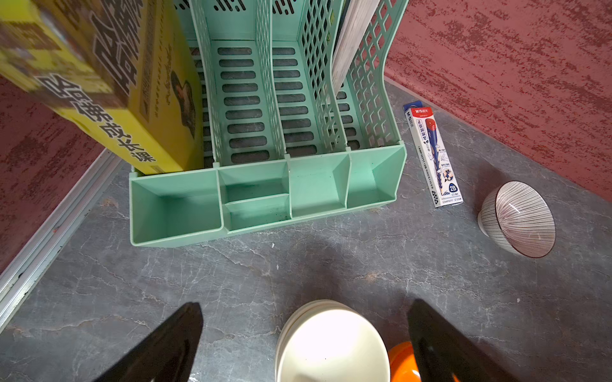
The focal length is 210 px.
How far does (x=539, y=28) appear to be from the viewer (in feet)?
1.009

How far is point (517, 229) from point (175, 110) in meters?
0.548

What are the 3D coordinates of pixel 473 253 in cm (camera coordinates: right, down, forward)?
(29.5, 10.6, 37.5)

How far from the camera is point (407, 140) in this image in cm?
40.8

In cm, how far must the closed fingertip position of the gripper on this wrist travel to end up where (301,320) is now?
14.6

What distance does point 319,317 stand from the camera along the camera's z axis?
0.698ft

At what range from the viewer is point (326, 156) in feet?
0.880

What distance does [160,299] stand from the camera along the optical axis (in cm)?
26.9

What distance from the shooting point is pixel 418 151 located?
1.315ft

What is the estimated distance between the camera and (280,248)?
0.314m

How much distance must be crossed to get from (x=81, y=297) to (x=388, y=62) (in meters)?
0.601

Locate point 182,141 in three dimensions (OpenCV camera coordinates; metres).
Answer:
(-0.131, -0.048, 0.231)

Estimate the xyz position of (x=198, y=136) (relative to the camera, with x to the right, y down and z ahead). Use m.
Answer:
(-0.147, -0.068, 0.299)

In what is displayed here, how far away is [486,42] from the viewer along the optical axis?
13.67 inches

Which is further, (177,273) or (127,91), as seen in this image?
(177,273)

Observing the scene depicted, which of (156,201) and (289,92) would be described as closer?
(156,201)

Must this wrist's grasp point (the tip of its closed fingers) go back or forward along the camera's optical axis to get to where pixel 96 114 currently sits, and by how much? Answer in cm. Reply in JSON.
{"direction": "forward", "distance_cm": 4.0}

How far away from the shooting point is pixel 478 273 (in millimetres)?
367

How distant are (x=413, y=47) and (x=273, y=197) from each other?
0.377 meters

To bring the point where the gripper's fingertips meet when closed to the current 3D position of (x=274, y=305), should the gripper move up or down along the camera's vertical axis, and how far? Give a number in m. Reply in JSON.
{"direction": "down", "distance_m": 0.098}

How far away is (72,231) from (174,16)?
27.6cm

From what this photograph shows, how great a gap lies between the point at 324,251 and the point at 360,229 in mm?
70

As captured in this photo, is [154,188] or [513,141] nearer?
[154,188]

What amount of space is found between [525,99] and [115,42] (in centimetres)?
58.7

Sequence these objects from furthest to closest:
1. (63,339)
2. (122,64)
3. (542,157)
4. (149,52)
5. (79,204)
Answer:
(542,157)
(79,204)
(63,339)
(149,52)
(122,64)

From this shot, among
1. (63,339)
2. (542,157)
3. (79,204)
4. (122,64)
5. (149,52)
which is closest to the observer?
(122,64)

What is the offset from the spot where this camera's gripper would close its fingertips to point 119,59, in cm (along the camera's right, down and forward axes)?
(-11.2, -12.4, 3.5)
